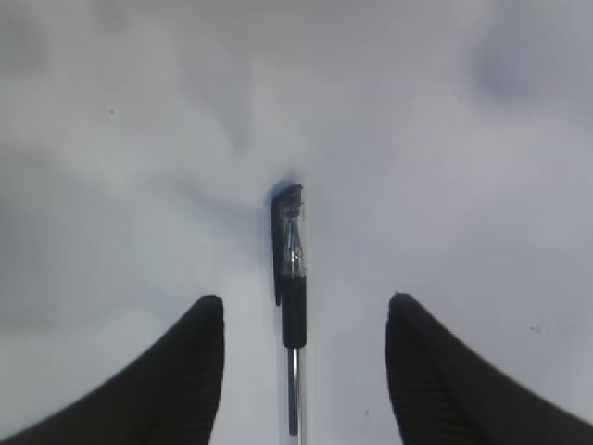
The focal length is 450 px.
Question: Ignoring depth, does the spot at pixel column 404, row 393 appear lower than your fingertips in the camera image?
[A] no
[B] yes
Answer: B

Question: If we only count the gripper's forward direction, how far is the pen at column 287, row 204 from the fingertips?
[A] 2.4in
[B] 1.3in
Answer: A

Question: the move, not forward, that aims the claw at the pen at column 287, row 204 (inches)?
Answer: 0.2in left, 0.4in up

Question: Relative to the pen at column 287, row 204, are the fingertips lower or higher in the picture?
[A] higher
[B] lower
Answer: B

